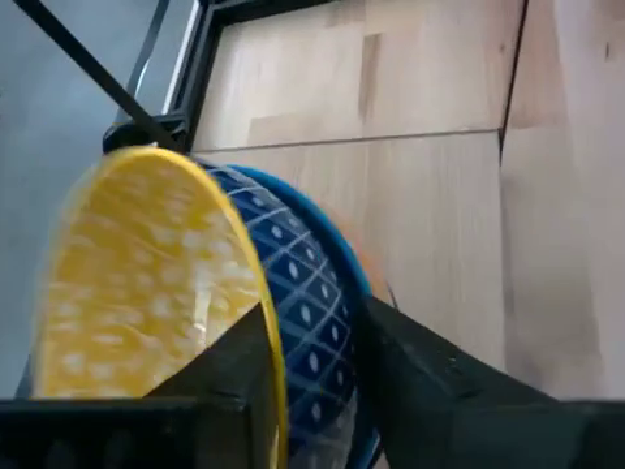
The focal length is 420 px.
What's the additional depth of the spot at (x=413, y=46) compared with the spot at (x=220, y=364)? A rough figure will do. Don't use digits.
two hundred thirty-three millimetres

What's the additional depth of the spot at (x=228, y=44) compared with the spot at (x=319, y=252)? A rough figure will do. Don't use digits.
two hundred fifty-four millimetres

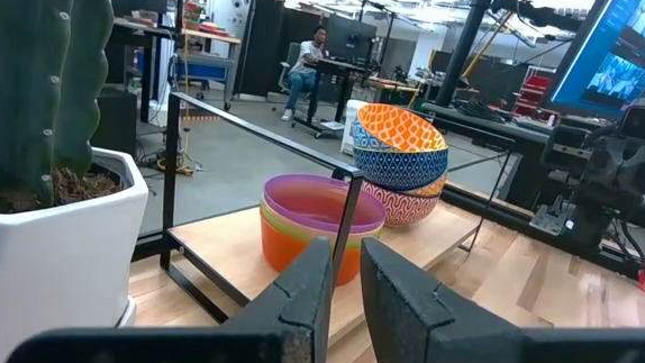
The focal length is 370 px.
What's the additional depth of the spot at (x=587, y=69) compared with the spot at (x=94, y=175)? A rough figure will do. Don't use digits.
six hundred fourteen millimetres

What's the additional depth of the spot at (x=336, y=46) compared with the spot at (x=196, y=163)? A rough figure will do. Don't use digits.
one thousand four hundred eighty-nine millimetres

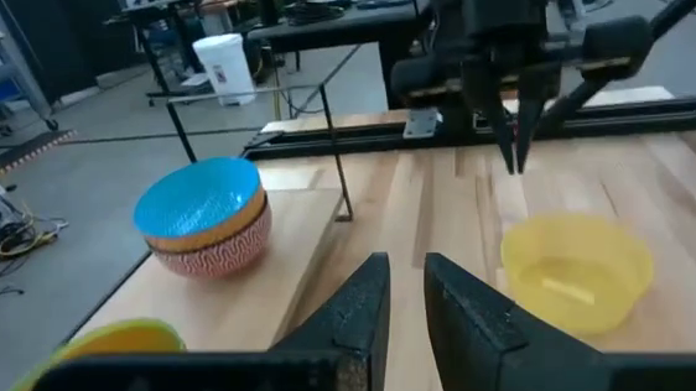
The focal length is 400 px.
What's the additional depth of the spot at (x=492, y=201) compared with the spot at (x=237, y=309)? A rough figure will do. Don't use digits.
one hundred twenty millimetres

